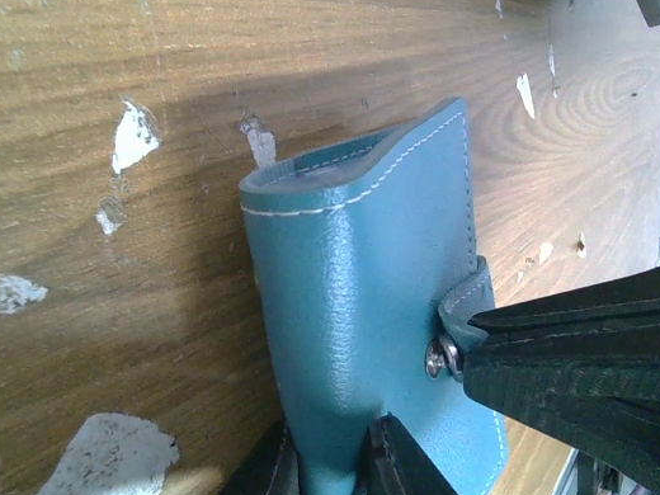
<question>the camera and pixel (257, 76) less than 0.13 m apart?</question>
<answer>yes</answer>
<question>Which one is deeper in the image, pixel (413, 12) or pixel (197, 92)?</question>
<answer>pixel (413, 12)</answer>
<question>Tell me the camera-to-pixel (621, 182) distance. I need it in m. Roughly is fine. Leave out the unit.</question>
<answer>0.34</answer>
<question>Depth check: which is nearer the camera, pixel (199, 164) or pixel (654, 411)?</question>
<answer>pixel (199, 164)</answer>
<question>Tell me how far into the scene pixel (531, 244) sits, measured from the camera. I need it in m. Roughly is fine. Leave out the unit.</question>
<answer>0.20</answer>
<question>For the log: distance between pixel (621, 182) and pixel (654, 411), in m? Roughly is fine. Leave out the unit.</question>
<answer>0.28</answer>
